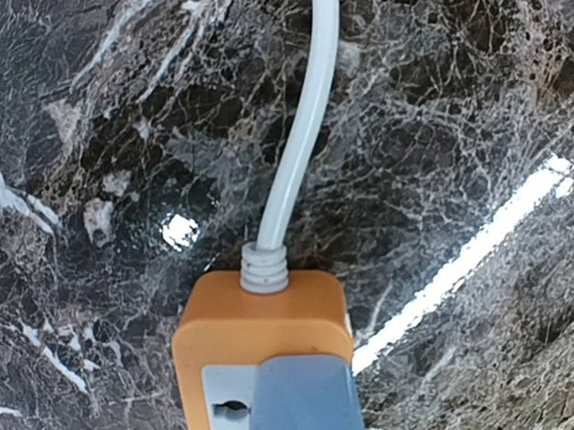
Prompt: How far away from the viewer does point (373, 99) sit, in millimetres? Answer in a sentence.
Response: The distance between the lens and point (373, 99) is 115 mm.

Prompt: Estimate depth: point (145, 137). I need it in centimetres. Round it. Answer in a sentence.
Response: Measured from the camera, point (145, 137) is 12 cm away.

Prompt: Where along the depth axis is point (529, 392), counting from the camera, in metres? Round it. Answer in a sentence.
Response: Point (529, 392) appears at a camera distance of 0.14 m.

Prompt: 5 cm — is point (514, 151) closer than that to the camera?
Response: no

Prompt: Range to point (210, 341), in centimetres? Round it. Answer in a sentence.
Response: The camera sees point (210, 341) at a depth of 10 cm.

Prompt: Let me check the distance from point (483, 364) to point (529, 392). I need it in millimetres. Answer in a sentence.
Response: Taking depth into account, point (483, 364) and point (529, 392) are 30 mm apart.

